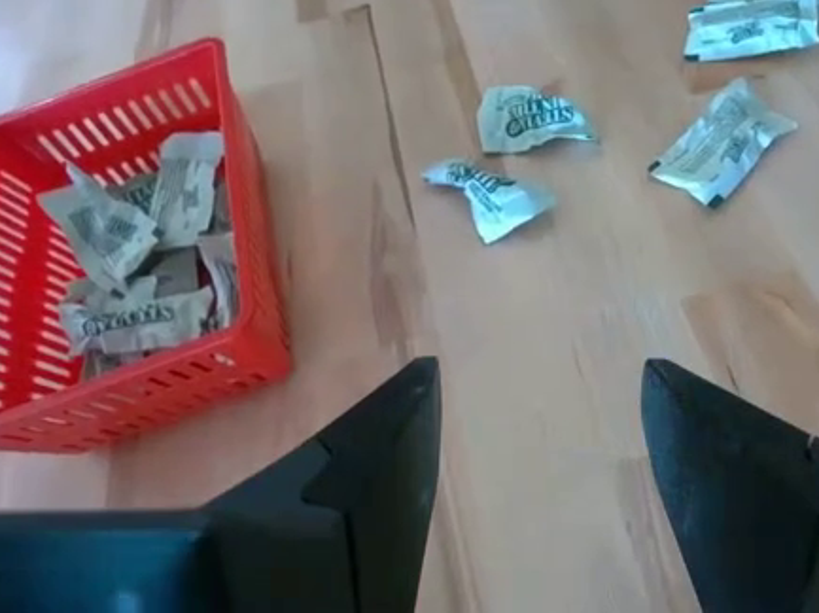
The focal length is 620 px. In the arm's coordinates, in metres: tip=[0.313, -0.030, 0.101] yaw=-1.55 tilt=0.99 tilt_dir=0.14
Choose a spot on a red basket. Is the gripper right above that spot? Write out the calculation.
Red basket: pixel (34, 417)
Where the gripper would land: (581, 525)
Gap right in the image ≈ -0.154 m
Gap up in the image ≈ 0.024 m
Image right, in the arm's axes = (cos(yaw), sin(yaw)) = (cos(-1.55), sin(-1.55)) = (0.021, -1.000)
Image up, in the arm's axes = (-sin(yaw), cos(yaw)) = (1.000, 0.021)
Move = gap right * image right + gap up * image up = -0.154 * (0.021, -1.000) + 0.024 * (1.000, 0.021) = (0.021, 0.155) m
Target = tip + move = (0.313, -0.030) + (0.021, 0.155) = (0.334, 0.125) m
Distance to move = sqrt(0.021^2 + 0.155^2) = 0.156 m
Lined up (within 0.02 m)? 0.156 >= 0.02, so no
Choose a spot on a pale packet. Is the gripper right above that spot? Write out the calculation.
Pale packet: pixel (526, 118)
Where the gripper would land: (581, 525)
Gap right in the image ≈ -0.007 m
Gap up in the image ≈ 0.163 m
Image right, in the arm's axes = (cos(yaw), sin(yaw)) = (cos(-1.55), sin(-1.55)) = (0.021, -1.000)
Image up, in the arm's axes = (-sin(yaw), cos(yaw)) = (1.000, 0.021)
Move = gap right * image right + gap up * image up = -0.007 * (0.021, -1.000) + 0.163 * (1.000, 0.021) = (0.163, 0.010) m
Target = tip + move = (0.313, -0.030) + (0.163, 0.010) = (0.476, -0.020) m
Distance to move = sqrt(0.163^2 + 0.010^2) = 0.163 m
Lined up (within 0.02 m)? 0.163 >= 0.02, so no
